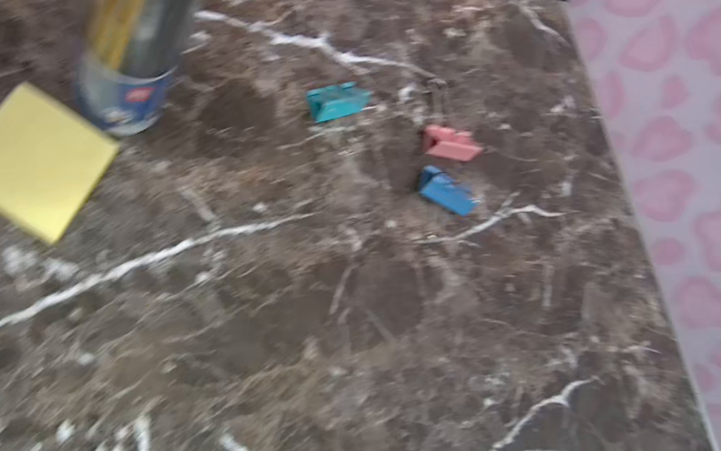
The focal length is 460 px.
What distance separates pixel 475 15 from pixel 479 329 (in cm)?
33.4

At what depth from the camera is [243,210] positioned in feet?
1.125

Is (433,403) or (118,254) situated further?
(433,403)

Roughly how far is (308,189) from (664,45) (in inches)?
21.38

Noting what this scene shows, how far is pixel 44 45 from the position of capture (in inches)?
11.15

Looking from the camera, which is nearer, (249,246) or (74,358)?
(74,358)

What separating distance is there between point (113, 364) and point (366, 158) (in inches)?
10.49

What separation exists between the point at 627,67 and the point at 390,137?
1.423ft

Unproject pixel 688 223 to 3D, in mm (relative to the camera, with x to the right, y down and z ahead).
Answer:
(385, -3, 692)

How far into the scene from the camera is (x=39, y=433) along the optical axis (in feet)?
0.757

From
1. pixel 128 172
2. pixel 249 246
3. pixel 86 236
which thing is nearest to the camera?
pixel 86 236

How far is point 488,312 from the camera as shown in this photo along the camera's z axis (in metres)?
0.462

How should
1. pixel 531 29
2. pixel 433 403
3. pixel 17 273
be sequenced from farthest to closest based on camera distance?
1. pixel 531 29
2. pixel 433 403
3. pixel 17 273

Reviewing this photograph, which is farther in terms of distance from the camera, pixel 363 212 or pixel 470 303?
pixel 470 303

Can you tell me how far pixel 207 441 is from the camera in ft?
0.944

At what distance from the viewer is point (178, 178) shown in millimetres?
318

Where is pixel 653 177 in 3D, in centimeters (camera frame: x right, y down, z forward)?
(36.0, -5.9, 71.3)

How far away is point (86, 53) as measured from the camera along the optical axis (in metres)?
0.239

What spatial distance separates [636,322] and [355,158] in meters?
0.365

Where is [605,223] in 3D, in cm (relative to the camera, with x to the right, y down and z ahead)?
(25.8, -0.3, 59.9)

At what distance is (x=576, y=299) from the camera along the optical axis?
1.762 ft

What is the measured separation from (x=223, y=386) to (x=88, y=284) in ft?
0.371

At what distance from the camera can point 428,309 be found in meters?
0.422
